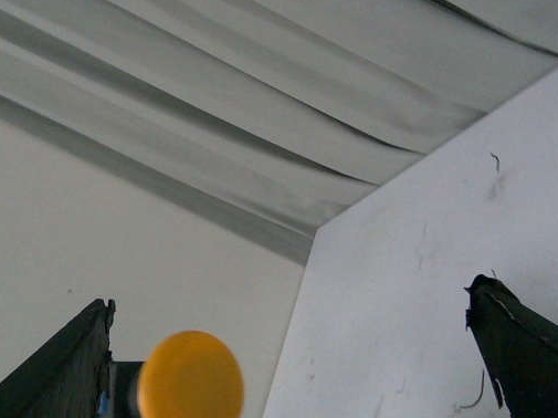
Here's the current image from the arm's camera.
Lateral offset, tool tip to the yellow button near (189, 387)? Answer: Left: 23 millimeters
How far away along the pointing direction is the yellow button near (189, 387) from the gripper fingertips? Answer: 15 millimeters
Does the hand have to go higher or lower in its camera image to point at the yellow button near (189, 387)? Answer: Down
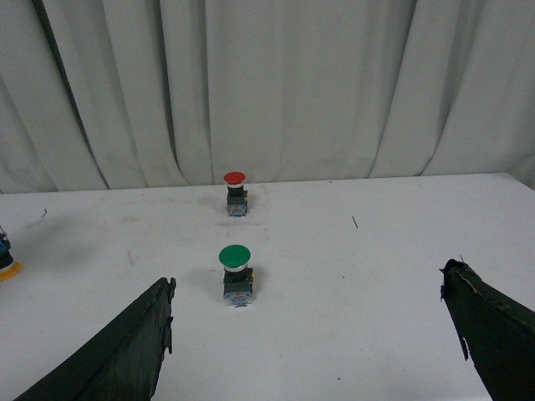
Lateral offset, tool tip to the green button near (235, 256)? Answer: Left: 50 millimeters
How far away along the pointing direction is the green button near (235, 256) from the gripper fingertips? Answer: 253 millimeters
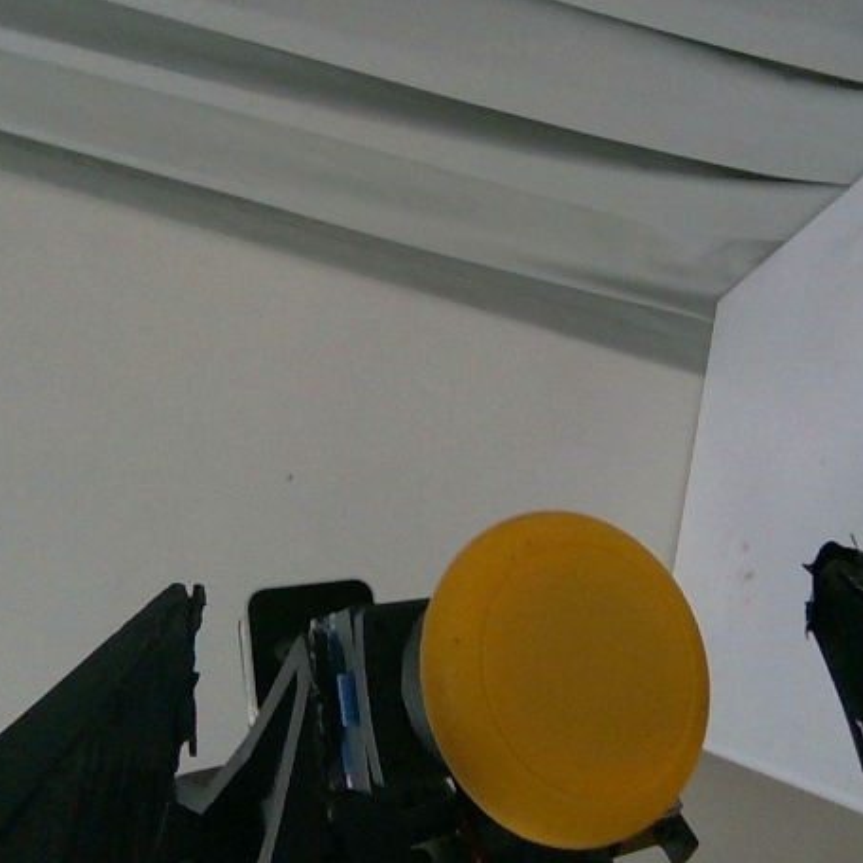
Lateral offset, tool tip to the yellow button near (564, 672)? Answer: Right: 9 millimeters
